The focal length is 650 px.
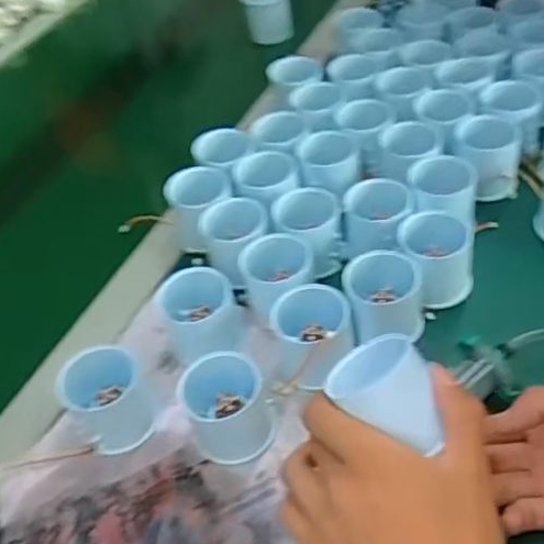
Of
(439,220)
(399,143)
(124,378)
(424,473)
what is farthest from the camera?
(399,143)

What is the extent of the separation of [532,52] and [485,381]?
1.214 feet

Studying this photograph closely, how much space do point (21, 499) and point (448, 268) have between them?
12.49 inches

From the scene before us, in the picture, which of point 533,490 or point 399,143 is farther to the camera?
point 399,143

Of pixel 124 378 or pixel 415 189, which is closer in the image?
pixel 124 378

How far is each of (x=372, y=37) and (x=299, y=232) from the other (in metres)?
0.29

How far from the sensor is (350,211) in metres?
0.50

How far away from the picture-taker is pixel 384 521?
0.29 meters

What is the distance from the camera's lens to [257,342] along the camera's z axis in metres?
0.48

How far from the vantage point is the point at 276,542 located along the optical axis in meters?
0.37

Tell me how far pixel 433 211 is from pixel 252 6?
0.45 metres

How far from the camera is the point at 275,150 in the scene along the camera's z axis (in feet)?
1.85

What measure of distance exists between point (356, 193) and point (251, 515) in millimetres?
252

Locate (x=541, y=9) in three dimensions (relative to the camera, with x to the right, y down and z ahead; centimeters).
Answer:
(27.5, -26.8, 66.5)

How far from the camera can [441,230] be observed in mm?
480

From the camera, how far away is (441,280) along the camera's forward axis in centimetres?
46.3

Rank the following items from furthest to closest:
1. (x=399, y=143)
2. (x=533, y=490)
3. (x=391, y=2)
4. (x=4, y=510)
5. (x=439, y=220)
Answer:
(x=391, y=2), (x=399, y=143), (x=439, y=220), (x=4, y=510), (x=533, y=490)

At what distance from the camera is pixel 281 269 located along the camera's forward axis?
494mm

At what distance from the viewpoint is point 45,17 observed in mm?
1035

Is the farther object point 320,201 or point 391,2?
point 391,2

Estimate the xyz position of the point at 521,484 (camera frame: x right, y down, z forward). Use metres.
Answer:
(0.140, 0.119, 0.353)

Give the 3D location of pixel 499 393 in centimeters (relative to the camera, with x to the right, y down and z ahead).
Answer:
(14.5, 7.7, 40.4)

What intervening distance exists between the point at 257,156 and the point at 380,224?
135 millimetres
